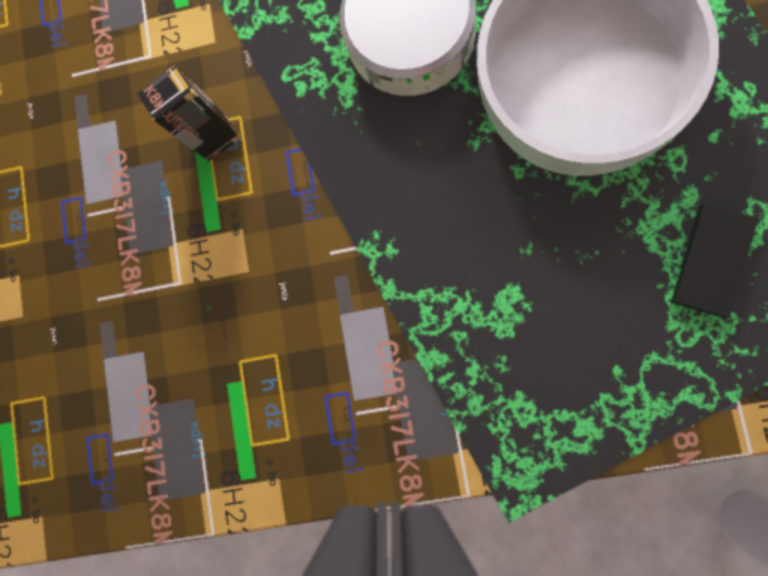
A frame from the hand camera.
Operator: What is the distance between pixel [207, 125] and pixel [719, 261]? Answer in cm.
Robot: 32.1
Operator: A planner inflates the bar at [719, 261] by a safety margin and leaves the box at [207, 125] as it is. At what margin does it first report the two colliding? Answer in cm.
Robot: 29.7
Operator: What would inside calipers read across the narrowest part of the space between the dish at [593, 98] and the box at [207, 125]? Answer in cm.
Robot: 16.2
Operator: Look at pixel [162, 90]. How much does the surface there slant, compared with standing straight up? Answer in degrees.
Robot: 90
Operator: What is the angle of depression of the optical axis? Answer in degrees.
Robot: 80
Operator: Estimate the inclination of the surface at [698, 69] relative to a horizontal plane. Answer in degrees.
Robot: 87
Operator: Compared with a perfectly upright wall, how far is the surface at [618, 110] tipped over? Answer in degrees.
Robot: 90
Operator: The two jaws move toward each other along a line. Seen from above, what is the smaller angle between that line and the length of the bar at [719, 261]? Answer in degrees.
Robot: 71
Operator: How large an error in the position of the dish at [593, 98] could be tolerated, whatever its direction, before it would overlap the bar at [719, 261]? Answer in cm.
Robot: 4.2
